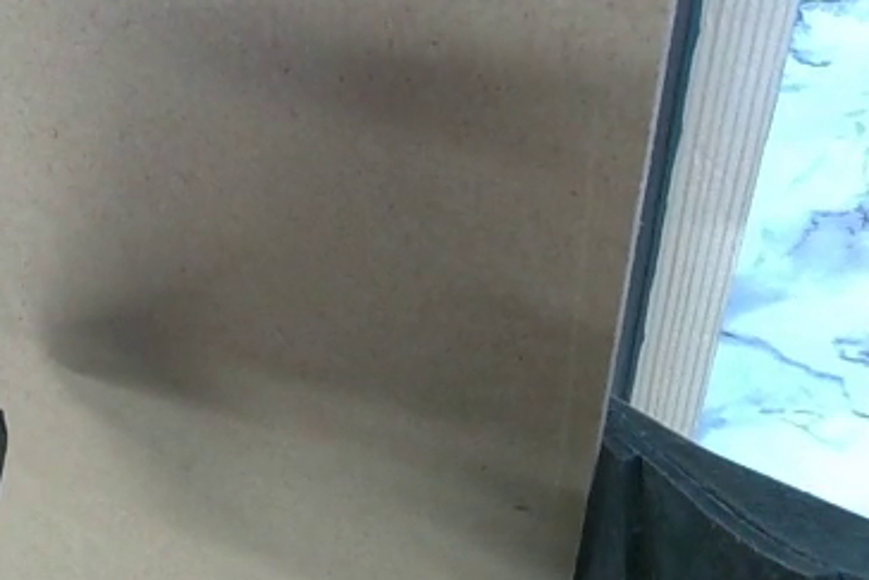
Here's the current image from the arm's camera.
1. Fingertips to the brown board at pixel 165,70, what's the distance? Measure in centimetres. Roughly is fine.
6 cm
